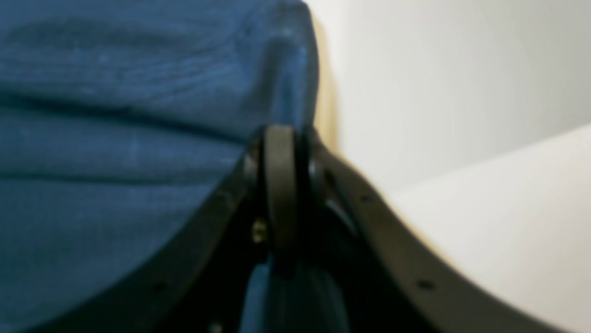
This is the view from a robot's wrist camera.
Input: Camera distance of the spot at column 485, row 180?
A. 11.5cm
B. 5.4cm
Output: A. 11.5cm
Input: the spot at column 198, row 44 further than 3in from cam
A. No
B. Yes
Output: B. Yes
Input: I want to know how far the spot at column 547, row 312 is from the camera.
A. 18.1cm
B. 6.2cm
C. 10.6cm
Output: C. 10.6cm
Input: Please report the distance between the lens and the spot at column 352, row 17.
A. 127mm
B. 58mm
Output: A. 127mm
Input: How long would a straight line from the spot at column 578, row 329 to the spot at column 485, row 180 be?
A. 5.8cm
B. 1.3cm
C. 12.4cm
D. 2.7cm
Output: A. 5.8cm
